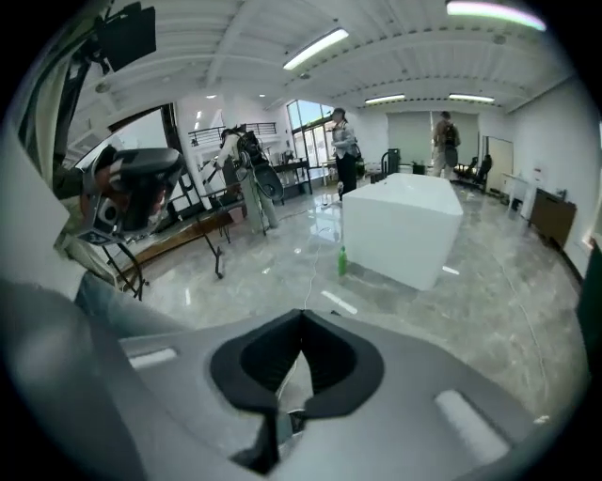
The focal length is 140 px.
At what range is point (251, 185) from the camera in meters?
1.584

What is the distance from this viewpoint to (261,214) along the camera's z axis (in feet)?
5.898

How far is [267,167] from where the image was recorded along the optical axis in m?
1.547

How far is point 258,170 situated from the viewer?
1513mm

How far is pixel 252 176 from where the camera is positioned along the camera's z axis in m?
1.533

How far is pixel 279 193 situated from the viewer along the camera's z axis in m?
1.696

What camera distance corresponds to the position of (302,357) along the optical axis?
58.8cm
